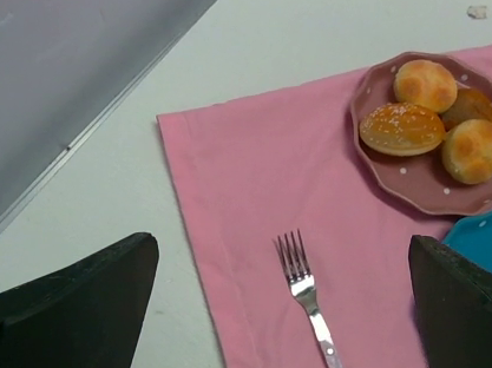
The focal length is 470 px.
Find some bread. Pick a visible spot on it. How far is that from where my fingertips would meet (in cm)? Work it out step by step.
Where the fingertips would meet: pixel (281, 244), depth ≈ 14.9 cm
Bread: pixel (399, 129), depth ≈ 44.9 cm
Ahead = object depth - fingertip depth = 44.9 - 14.9 = 30.0 cm
Right of the fingertips ≈ 10.4 cm
Down from the fingertips ≈ -7.8 cm
Straight-line distance = √(ahead² + right² + down²) = √(30.0² + 10.4² + (-7.8)²) = 32.7 cm
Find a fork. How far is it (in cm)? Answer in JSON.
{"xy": [292, 255], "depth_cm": 43.4}
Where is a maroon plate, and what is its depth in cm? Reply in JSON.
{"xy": [418, 181], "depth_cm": 48.0}
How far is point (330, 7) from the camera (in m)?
0.55
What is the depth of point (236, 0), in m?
0.53
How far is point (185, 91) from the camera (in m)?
0.48
